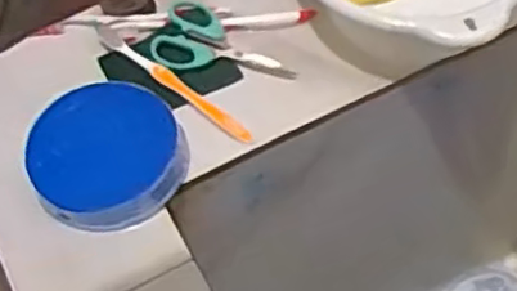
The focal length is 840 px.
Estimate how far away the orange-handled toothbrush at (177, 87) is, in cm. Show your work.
Opposite edges: (96, 28), (252, 141)
Actual size across the line of sight ≈ 16.1 cm
Apparent size = sqrt((252 - 96)^2 + (141 - 28)^2) = 193 px
Depth = focal length * actual size / apparent size = 840 * 16.1 / 193 = 70.1 cm
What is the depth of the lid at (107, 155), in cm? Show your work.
Opposite edges: (24, 155), (189, 155)
Actual size across the line of sight ≈ 12.8 cm
Apparent size = 189 - 24 = 165 px
Depth = focal length * actual size / apparent size = 840 * 12.8 / 165 = 65.2 cm
